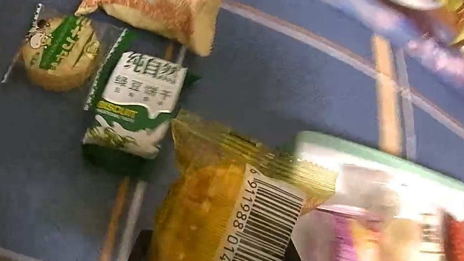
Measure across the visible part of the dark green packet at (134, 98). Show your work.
Actual size ≈ 7.2 cm
Edges: (98, 165), (157, 57)
Apparent size = √((157 − 98)² + (165 − 57)²) = 123 px
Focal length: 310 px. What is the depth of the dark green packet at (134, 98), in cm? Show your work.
Depth = focal length × actual size ÷ apparent size = 310 × 7.2 ÷ 123 = 18.1 cm
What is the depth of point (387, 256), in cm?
18.1
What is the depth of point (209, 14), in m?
0.19
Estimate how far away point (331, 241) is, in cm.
17.2
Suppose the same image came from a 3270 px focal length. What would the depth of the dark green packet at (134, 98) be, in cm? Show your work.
Depth = focal length × actual size ÷ apparent size = 3270 × 7.2 ÷ 123 = 191.4 cm
